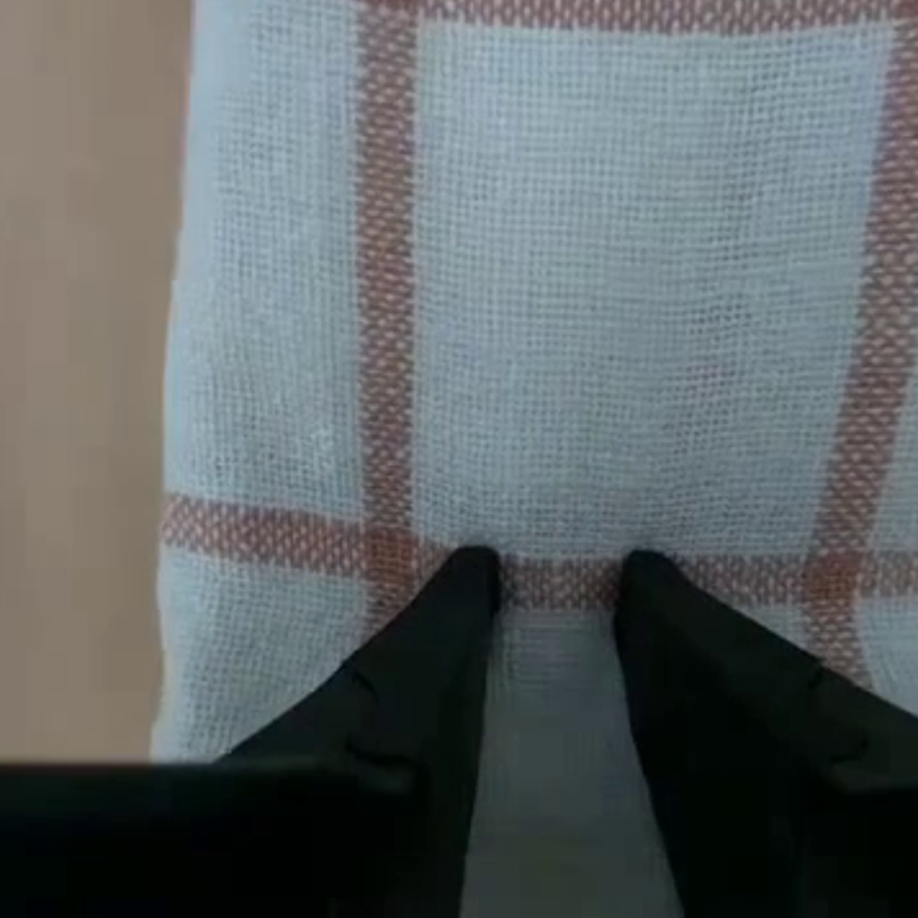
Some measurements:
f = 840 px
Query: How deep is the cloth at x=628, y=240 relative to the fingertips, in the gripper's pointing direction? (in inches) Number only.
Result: 0.3
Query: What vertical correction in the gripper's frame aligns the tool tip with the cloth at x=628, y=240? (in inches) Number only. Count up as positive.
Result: 1.8
